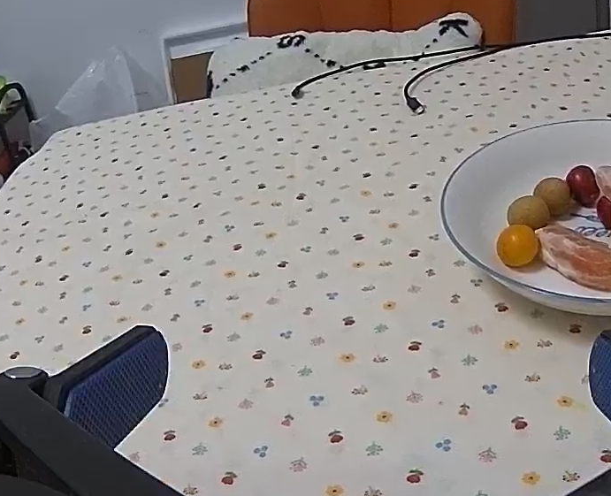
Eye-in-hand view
- lens-to-spot at (341, 142) distance: 585 mm
- the tablecloth located at (286, 228) z distance from camera: 483 mm
- the spot at (11, 323) camera depth: 449 mm
